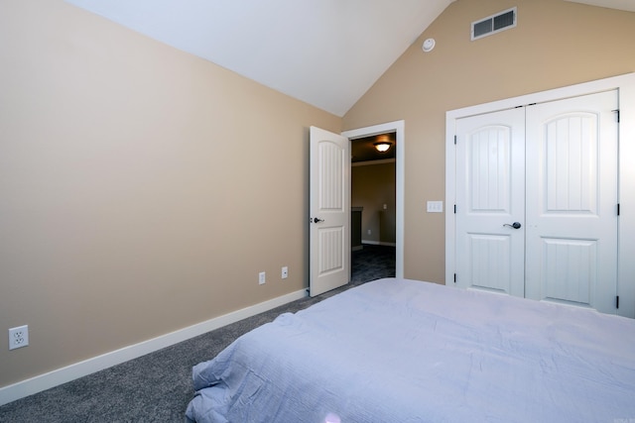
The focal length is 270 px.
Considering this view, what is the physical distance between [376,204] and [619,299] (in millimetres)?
5687

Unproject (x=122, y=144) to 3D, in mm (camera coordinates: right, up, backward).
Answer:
(-1367, 473, -1896)

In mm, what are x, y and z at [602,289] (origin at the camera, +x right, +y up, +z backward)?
(2366, -650, -2244)

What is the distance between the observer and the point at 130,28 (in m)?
1.92

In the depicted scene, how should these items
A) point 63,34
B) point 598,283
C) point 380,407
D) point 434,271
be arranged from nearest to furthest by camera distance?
point 380,407 → point 63,34 → point 598,283 → point 434,271

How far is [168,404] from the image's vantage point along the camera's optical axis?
1.47 m

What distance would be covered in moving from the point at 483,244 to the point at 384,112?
6.20 ft

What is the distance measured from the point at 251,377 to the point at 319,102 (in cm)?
311

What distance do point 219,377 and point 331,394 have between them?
22.7 inches

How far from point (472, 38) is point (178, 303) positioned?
3777 mm

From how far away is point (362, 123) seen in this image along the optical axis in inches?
141

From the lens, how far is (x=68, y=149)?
169 centimetres

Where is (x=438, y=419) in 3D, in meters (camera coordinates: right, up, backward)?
(0.28, -0.49, -0.64)

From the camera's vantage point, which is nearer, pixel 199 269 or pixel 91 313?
pixel 91 313

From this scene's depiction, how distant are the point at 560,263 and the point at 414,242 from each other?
128cm

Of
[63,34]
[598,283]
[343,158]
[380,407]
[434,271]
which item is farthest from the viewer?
[343,158]

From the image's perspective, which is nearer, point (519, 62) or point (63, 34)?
point (63, 34)

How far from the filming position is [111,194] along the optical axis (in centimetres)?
185

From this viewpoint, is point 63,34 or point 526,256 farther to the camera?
point 526,256

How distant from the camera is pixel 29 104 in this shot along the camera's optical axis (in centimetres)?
157

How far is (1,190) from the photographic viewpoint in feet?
4.90

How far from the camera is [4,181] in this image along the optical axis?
1.50 m

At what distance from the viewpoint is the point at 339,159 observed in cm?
357
